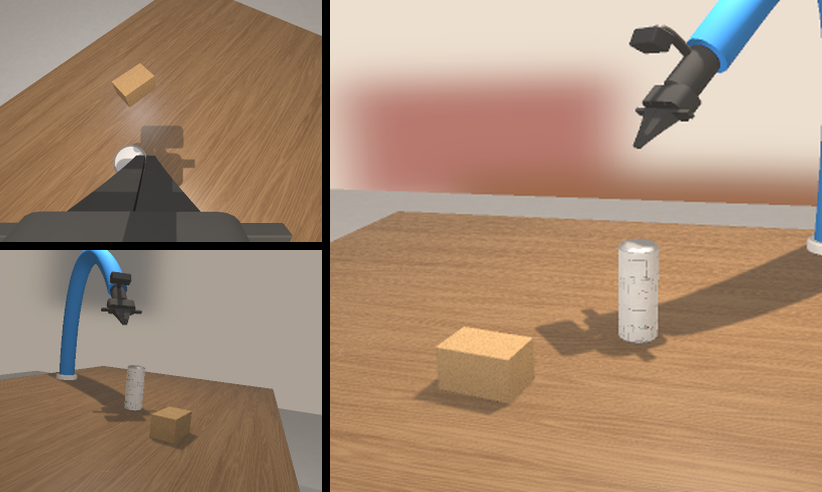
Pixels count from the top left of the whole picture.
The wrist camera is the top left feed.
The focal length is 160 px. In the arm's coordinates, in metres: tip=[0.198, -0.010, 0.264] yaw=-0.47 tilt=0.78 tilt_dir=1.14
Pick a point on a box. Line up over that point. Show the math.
Box: at (134, 84)
Spot straight below the gripper: (158, 181)
Gap right in the image: about -0.060 m
Gap up in the image: about 0.226 m
Image right, in the arm's axes = (cos(yaw), sin(yaw)) = (cos(-0.47), sin(-0.47)) = (0.892, -0.453)
Image up, in the arm's axes = (-sin(yaw), cos(yaw)) = (0.453, 0.892)
Move = gap right * image right + gap up * image up = -0.060 * (0.892, -0.453) + 0.226 * (0.453, 0.892) = (0.049, 0.229) m
Goal = tip + move = (0.198, -0.010) + (0.049, 0.229) = (0.247, 0.219) m
Distance to move = sqrt(0.049^2 + 0.229^2) = 0.234 m
Lined up before moving (within 0.02 m)? 0.234 >= 0.02, so no
